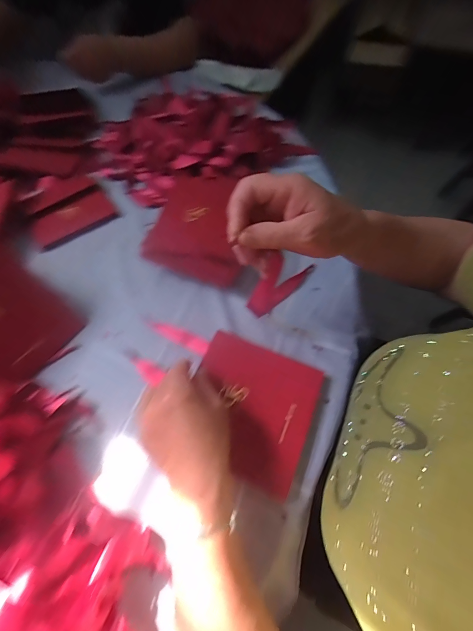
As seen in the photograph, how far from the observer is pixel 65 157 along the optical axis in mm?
585

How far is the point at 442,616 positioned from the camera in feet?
0.541

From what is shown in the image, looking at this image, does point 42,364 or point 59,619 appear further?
point 42,364

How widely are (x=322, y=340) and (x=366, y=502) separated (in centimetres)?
18.0

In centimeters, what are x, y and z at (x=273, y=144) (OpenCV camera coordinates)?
(7.5, -34.4, 56.6)

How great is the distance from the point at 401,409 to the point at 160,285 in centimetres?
32.6

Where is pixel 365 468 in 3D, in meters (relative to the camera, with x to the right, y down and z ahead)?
(0.117, 0.139, 0.256)

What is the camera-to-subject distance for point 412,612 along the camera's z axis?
17.7 centimetres

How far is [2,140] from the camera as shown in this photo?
1.902ft

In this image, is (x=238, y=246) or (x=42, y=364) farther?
(x=42, y=364)

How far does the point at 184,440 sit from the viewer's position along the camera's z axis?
0.746 feet

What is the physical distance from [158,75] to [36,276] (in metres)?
0.707

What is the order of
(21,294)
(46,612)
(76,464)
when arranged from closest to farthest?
(46,612) < (76,464) < (21,294)

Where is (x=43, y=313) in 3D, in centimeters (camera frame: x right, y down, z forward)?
(-24.6, -0.2, 36.0)

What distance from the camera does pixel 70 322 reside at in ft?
1.243

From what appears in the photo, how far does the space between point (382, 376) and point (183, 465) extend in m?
0.209

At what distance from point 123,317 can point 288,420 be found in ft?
0.839

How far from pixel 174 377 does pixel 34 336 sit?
21.3 cm

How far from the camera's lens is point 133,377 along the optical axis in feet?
1.174

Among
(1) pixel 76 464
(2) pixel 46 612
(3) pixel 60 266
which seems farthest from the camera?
(3) pixel 60 266

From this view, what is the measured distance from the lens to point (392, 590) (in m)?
0.192

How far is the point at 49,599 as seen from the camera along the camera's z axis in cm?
21.4
